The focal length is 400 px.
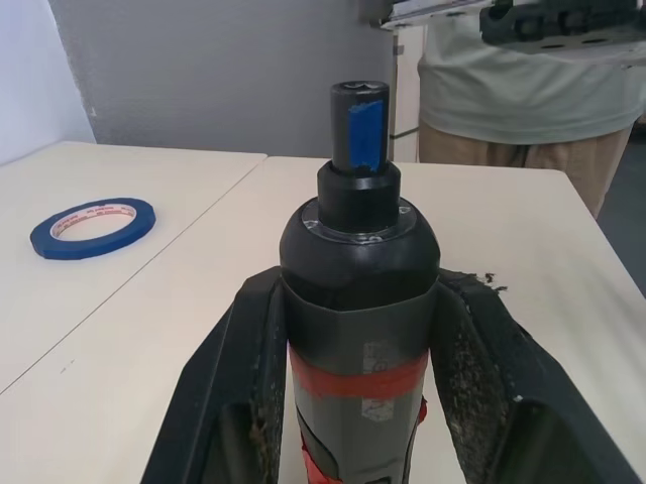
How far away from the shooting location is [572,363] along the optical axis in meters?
0.235

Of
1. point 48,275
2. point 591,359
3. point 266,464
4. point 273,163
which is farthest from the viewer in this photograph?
point 273,163

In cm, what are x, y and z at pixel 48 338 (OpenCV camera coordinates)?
(-19.3, 6.6, 27.5)

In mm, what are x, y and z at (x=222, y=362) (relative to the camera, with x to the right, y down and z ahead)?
(-17, 19, 65)

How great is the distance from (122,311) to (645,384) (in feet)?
1.122

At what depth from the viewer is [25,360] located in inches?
10.19

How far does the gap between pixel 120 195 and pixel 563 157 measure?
2.758ft

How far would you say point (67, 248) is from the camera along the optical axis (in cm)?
37.0

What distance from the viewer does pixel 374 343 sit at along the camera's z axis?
0.256ft

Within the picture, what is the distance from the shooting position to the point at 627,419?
202 millimetres

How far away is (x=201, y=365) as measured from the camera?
6.5 cm

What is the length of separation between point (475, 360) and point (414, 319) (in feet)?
0.048

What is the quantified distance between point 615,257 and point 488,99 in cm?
55.0

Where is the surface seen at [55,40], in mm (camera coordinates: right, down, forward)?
(-507, -385, 737)

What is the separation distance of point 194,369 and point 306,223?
0.033 metres

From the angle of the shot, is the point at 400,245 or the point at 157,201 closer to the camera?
the point at 400,245

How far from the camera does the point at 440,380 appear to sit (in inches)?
3.26

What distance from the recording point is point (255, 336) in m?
0.068

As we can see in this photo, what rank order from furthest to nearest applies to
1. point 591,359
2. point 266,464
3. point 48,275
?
point 48,275
point 591,359
point 266,464

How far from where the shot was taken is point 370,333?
3.03 inches

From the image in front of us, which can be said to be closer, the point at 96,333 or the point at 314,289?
the point at 314,289

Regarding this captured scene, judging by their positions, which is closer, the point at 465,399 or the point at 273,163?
the point at 465,399

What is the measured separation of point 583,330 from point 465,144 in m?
0.681
